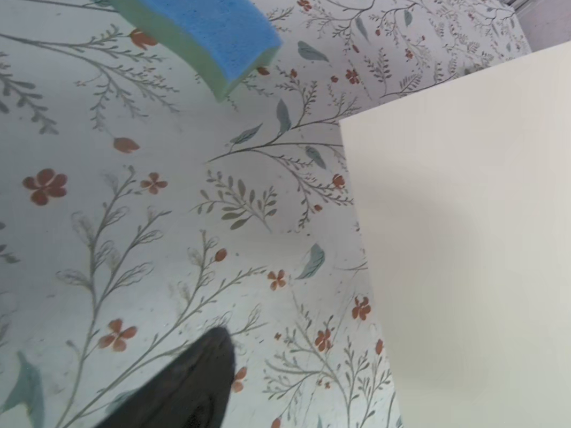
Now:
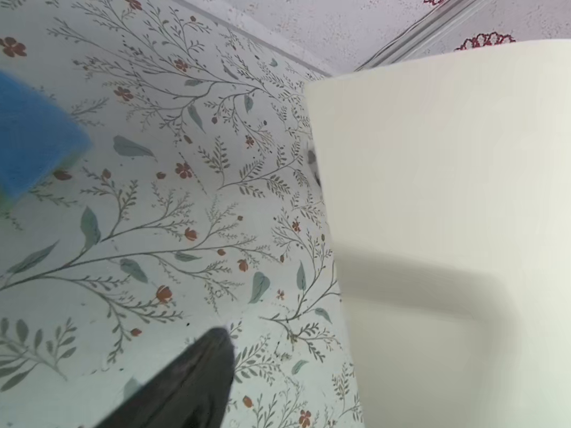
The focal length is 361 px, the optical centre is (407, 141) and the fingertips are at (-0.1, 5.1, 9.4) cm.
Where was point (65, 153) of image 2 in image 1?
[262, 48]
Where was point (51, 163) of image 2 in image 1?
[253, 55]
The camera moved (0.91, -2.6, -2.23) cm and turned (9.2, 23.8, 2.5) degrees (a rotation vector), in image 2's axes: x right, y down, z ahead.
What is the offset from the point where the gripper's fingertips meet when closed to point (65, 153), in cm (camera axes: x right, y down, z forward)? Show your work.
Match in image 1: (262, 48)
Lens distortion: small, but non-square pixels can throw off triangulation
Depth ≈ 23.5 cm
Right of the camera = (x − centre x) × depth / focal length = (65 − 407) × 23.5 / 361 = -22.3 cm
Down from the camera = (y − centre y) × depth / focal length = (153 − 141) × 23.5 / 361 = 0.8 cm
From the fingertips = (right, down, depth) − fingertips = (-22.3, 0.8, 23.5) − (-0.1, 5.1, 9.4) = (-22.2, -4.3, 14.1) cm
If I closed now, would that point be between the fingertips? no
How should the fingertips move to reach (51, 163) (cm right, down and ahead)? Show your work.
Match in image 1: (253, 55)
Lens distortion: small, but non-square pixels can throw off triangulation
Depth ≈ 22.6 cm
Right of the camera = (x − centre x) × depth / focal length = (51 − 407) × 22.6 / 361 = -22.3 cm
Down from the camera = (y − centre y) × depth / focal length = (163 − 141) × 22.6 / 361 = 1.4 cm
From the fingertips = (right, down, depth) − fingertips = (-22.3, 1.4, 22.6) − (-0.1, 5.1, 9.4) = (-22.2, -3.7, 13.2) cm
If I closed now, would that point be between the fingertips? no
